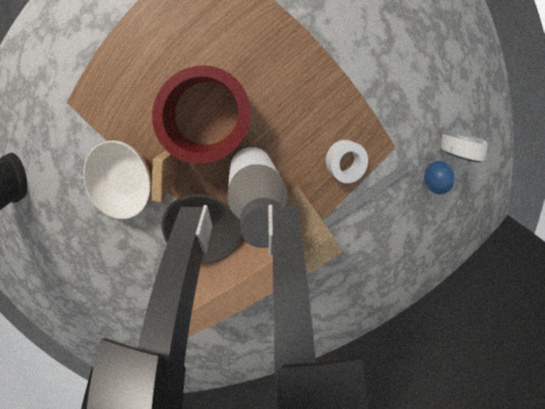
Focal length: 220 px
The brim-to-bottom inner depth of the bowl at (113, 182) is 3 centimetres.
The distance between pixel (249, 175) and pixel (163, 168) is 10 centimetres.
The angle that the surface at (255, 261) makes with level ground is 90°.
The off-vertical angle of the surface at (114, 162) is 89°.
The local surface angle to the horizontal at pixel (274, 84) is 0°.
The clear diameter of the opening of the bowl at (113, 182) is 10 centimetres.
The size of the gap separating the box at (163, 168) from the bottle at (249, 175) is 7 centimetres.
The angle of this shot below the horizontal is 63°.
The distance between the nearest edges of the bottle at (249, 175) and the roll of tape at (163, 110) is 1 centimetre.
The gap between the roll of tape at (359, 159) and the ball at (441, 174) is 12 centimetres.
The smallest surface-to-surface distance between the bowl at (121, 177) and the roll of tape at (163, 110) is 4 centimetres.
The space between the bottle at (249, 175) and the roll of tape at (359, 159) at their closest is 7 centimetres.
